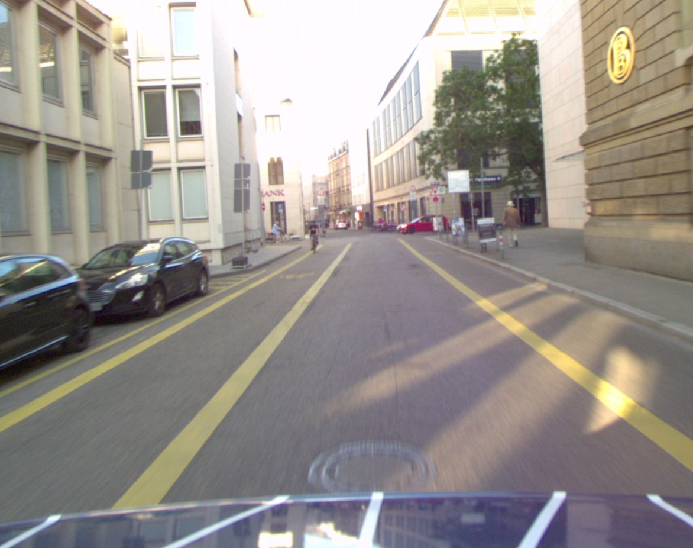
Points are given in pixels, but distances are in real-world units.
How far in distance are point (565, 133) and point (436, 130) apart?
12857mm

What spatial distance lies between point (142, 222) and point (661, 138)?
708 inches

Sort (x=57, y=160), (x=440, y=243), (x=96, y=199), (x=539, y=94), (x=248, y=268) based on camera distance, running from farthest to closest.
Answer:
(x=539, y=94)
(x=440, y=243)
(x=248, y=268)
(x=96, y=199)
(x=57, y=160)

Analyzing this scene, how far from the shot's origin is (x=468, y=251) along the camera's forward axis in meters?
20.8

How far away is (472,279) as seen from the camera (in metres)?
13.7

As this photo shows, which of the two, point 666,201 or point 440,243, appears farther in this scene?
point 440,243

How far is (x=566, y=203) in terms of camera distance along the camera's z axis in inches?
1145

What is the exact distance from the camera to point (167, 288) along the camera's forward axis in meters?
10.7

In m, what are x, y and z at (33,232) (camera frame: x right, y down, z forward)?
(-8.08, -1.17, 14.55)

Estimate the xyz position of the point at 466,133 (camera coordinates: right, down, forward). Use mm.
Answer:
(8933, -10303, 37987)

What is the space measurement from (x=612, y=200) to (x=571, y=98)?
17589mm

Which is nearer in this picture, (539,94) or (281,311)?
(281,311)

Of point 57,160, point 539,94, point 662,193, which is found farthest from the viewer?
point 539,94

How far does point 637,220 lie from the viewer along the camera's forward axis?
1117cm

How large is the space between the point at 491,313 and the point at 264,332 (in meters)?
3.73

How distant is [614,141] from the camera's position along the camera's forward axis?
11686 millimetres

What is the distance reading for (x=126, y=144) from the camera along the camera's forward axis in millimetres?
20299

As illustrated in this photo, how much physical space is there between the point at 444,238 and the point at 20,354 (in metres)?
25.8

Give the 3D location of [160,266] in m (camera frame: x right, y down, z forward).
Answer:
(-3.60, -0.21, 10.90)

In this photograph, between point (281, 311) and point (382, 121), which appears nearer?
point (281, 311)

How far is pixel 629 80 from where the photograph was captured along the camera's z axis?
10838 millimetres

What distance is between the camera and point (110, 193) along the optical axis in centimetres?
1833

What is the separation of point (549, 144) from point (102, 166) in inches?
961
